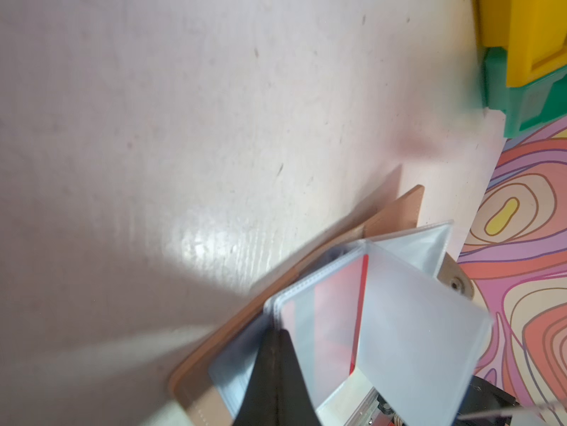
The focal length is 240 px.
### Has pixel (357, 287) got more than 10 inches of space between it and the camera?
no

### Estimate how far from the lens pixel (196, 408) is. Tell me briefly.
About 3.2 inches from the camera.

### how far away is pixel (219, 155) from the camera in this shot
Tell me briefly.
About 2.4 inches from the camera.

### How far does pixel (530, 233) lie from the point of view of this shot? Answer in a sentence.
The camera is 22.4 inches from pixel (530, 233).

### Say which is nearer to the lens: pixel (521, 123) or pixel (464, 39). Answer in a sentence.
The nearer one is pixel (464, 39).

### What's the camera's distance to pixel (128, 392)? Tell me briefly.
Approximately 2.6 inches.

